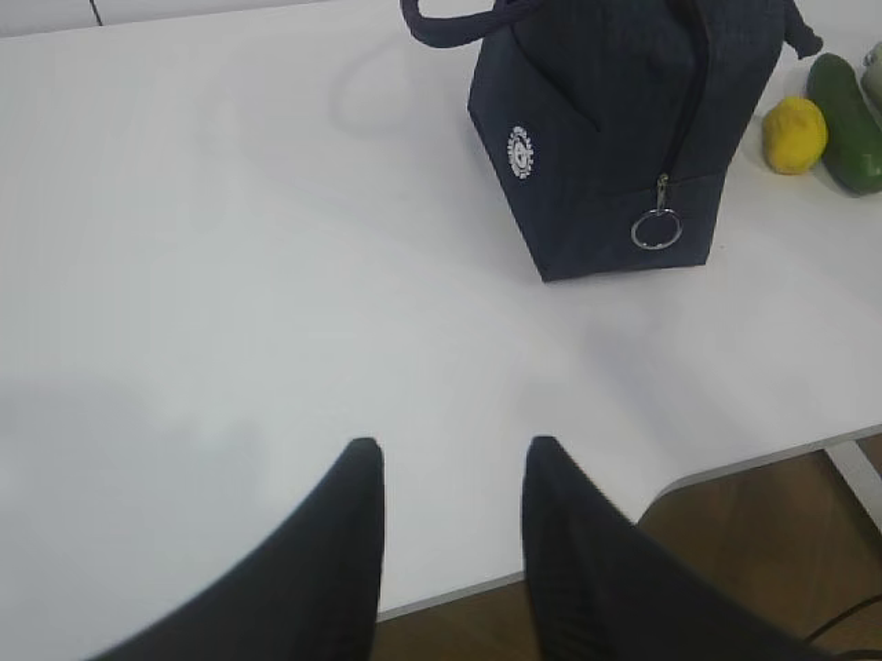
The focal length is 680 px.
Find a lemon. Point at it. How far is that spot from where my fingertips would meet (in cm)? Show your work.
Where the fingertips would meet: at (456, 508), depth ≈ 12.0 cm
Lemon: at (797, 134), depth ≈ 46.8 cm
Forward = object depth - fingertip depth = 46.8 - 12.0 = 34.8 cm
Right of the fingertips ≈ 24.1 cm
Down from the fingertips ≈ -15.5 cm
Distance = sqrt(forward^2 + right^2 + down^2) = sqrt(34.8^2 + 24.1^2 + (-15.5)^2) = 45.1 cm
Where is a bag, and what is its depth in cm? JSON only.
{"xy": [607, 124], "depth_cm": 34.5}
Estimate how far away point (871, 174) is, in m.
0.470
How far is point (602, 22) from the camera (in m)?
0.329
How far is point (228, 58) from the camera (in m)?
0.546
